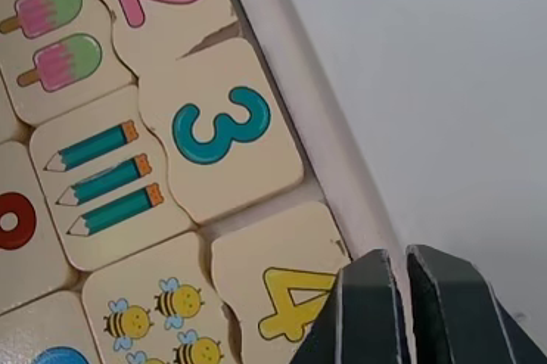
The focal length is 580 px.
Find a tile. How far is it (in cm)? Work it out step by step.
Pixel: (100, 167)
Endpoints: (49, 205), (164, 155)
Size in pixels = sqrt((164 - 49)^2 + (205 - 155)^2) = 125 px
Real size ≈ 2.8 cm
Distance = focal length * real size / size in pixels = 580 * 2.8 / 125 = 13.0 cm
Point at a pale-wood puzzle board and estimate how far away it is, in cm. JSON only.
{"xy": [81, 127], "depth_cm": 13.1}
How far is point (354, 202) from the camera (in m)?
0.125
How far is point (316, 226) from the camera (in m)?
0.124
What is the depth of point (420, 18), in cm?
12.9
